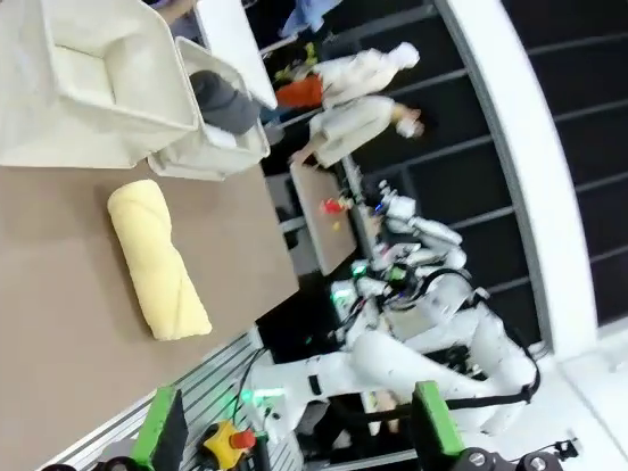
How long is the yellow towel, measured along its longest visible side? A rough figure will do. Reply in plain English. I'd guess 8 in.
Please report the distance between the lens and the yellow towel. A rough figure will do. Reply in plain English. 20 in or so.
